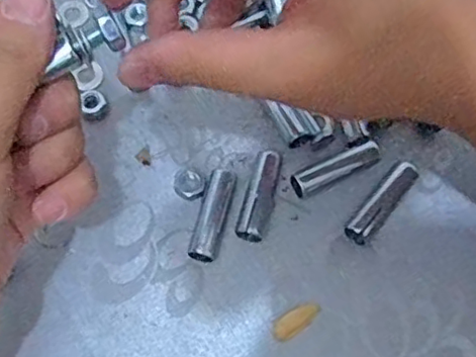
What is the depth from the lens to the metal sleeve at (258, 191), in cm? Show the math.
Edges: (273, 150), (248, 241)
Physical size across the view ≈ 4.0 cm
Size in pixels = √((273 - 248)² + (241 - 150)²) = 94 px
Focal length ≈ 620 px
Depth = focal length × physical size / size in pixels = 620 × 4.0 / 94 = 26.4 cm
